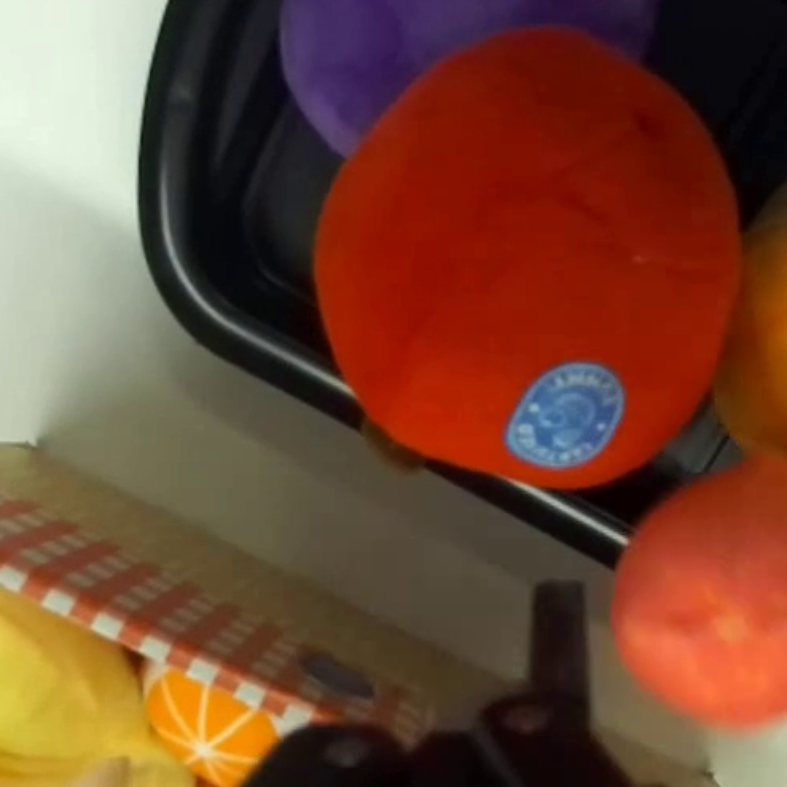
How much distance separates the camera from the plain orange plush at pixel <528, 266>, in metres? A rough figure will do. Depth: 0.18 metres.
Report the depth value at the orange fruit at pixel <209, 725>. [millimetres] Looks like 297 millimetres.
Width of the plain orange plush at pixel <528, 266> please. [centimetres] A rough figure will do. 7 centimetres wide.
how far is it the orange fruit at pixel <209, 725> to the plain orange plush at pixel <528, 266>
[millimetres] That's roughly 168 millimetres.
